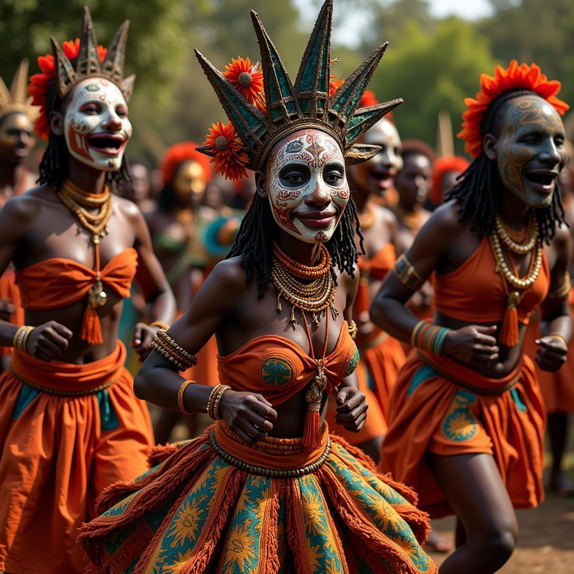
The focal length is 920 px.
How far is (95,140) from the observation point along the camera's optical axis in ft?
16.1

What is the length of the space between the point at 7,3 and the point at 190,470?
13.5m

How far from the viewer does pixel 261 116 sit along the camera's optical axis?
3.69 meters

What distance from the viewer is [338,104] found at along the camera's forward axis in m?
3.79

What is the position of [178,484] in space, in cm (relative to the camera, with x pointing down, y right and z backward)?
(76, -42, -356)

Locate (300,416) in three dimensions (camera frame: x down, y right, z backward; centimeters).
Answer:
(51, 5, -362)

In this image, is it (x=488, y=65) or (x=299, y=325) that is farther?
(x=488, y=65)

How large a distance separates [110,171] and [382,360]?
2656mm

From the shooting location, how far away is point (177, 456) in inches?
148

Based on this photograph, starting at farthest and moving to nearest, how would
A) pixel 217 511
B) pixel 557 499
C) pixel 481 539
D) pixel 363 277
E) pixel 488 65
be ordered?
pixel 488 65
pixel 557 499
pixel 363 277
pixel 481 539
pixel 217 511

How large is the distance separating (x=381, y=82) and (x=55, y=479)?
39347 mm

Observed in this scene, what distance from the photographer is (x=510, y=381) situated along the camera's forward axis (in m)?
4.86

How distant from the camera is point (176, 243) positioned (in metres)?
9.66

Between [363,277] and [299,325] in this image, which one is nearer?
[299,325]

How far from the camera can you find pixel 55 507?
4.47 metres

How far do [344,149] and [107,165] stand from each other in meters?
1.60

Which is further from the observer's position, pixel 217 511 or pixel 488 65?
pixel 488 65

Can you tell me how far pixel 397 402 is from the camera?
5067mm

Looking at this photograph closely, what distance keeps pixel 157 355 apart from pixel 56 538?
143cm

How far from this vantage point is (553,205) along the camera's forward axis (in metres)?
4.97

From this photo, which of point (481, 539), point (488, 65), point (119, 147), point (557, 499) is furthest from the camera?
point (488, 65)

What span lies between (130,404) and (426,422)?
1544 millimetres

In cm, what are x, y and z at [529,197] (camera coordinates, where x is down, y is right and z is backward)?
(-46, 124, -471)
